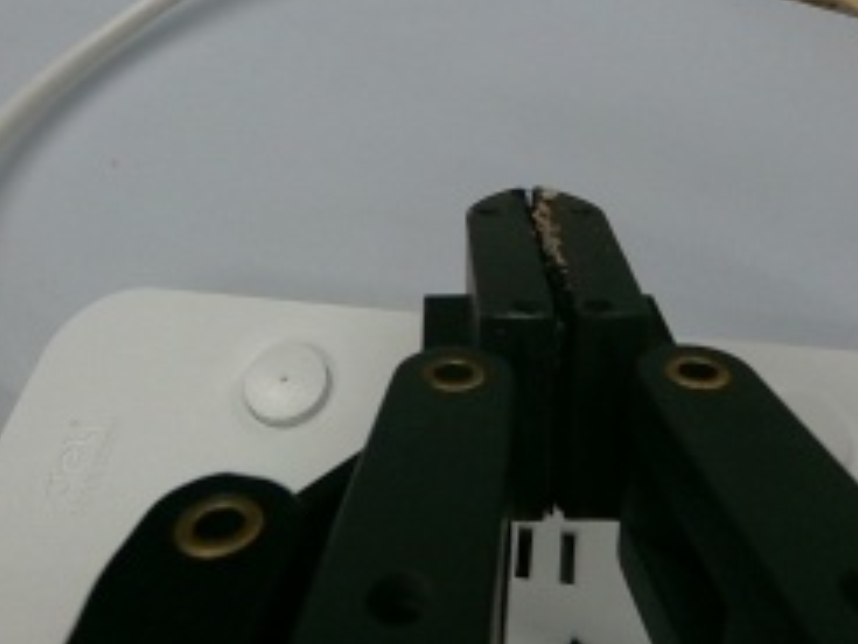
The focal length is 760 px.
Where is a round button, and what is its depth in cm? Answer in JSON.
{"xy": [288, 376], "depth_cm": 12.9}
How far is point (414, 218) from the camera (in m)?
0.19
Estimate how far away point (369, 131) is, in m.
0.21
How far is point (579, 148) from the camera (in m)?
0.20
